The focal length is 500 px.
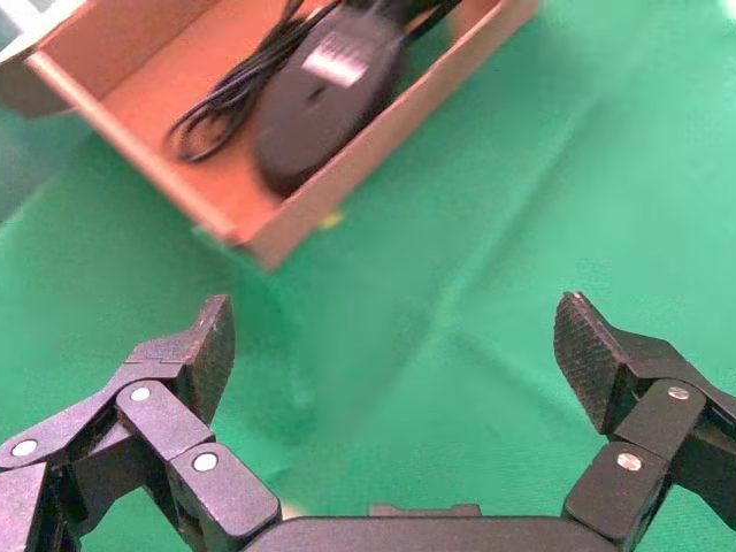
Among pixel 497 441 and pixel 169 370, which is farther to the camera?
pixel 497 441

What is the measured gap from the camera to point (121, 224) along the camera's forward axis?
29.9 centimetres

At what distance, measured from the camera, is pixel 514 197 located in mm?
272

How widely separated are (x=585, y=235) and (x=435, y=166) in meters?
0.089

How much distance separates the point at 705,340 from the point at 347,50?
0.228m

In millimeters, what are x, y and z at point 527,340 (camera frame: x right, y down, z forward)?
(79, 32, 248)

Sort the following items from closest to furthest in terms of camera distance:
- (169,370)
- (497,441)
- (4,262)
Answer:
(169,370), (497,441), (4,262)

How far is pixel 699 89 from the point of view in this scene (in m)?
0.279

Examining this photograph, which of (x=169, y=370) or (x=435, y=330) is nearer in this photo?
(x=169, y=370)

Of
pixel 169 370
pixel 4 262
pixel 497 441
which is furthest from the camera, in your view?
pixel 4 262

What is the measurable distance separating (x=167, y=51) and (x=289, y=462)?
0.271 metres

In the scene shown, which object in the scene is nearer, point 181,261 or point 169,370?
point 169,370

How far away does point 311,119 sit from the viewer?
25.5cm

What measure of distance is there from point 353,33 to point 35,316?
0.241m

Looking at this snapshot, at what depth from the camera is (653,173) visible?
26.7 cm

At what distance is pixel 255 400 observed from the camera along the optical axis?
0.255 metres

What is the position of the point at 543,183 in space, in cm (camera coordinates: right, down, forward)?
(9.5, -5.0, 27.3)

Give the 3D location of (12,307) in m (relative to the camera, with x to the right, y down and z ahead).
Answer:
(-0.210, 0.019, 0.291)

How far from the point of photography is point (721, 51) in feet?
0.927

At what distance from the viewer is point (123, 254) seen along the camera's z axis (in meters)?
0.292

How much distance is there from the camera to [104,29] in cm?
29.2

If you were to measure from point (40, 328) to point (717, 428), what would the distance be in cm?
31.7

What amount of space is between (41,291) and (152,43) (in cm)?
17.0
